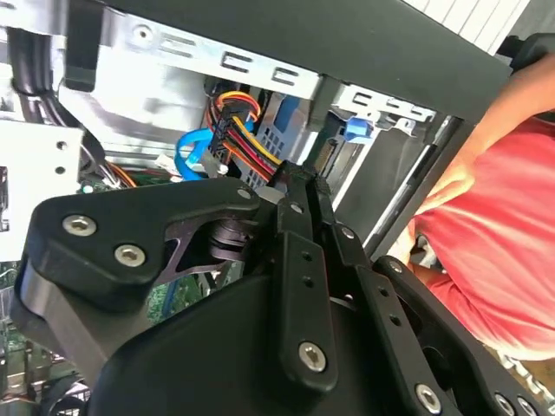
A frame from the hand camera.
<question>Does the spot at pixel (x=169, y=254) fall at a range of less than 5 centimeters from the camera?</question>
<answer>No</answer>
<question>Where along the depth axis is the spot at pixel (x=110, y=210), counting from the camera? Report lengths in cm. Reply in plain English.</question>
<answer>From the viewpoint of this photo, the spot at pixel (x=110, y=210) is 7.7 centimeters away.</answer>
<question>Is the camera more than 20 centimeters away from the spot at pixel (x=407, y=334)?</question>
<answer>No</answer>
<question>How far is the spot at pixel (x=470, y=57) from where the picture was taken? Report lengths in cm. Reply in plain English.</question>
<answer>The camera is separated from the spot at pixel (x=470, y=57) by 17.8 centimeters.</answer>
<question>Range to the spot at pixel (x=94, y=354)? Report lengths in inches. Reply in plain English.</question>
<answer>The spot at pixel (x=94, y=354) sits 2.4 inches from the camera.</answer>
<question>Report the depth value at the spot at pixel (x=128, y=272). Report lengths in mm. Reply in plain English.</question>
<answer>The spot at pixel (x=128, y=272) lies at roughly 66 millimeters from the camera.</answer>
